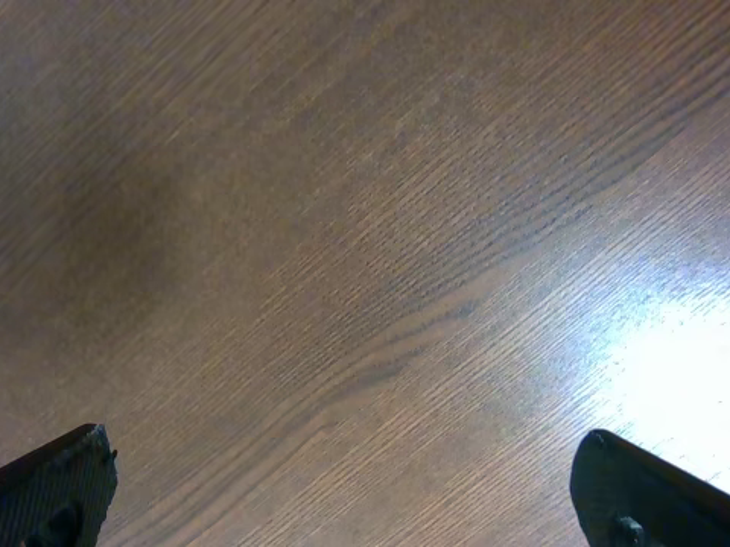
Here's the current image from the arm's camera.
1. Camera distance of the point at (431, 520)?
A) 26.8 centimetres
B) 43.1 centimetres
A)
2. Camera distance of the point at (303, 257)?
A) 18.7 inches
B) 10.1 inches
B)
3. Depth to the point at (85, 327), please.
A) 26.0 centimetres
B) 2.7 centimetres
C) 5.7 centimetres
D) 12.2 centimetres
A)
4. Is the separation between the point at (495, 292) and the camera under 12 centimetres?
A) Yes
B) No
B)
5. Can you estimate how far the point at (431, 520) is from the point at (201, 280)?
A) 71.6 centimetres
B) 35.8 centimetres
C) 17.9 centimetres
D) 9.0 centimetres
C)
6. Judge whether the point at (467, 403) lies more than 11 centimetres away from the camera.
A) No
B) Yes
B)
